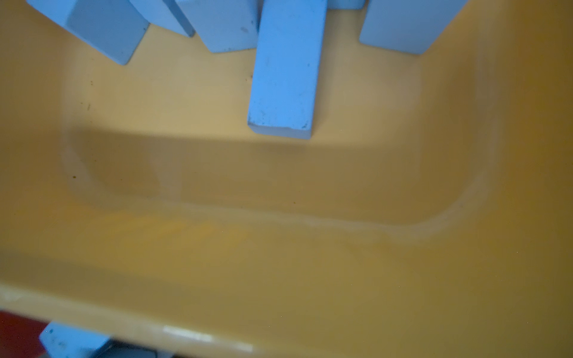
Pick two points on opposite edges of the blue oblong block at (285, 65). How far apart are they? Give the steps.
Real size ≈ 2.8 cm
Opposite edges: (255, 62), (318, 70)
Size in the image = √((318 − 255)² + (70 − 62)²) = 64 px
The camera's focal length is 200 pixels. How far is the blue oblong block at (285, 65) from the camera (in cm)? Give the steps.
Distance from the camera = focal length × real size / size in the image = 200 × 2.8 / 64 = 8.8 cm
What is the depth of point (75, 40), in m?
0.117
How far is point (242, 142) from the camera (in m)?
0.105
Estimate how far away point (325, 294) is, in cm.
5.5
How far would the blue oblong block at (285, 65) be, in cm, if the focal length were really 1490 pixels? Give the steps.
Distance from the camera = focal length × real size / size in the image = 1490 × 2.8 / 64 = 65.2 cm
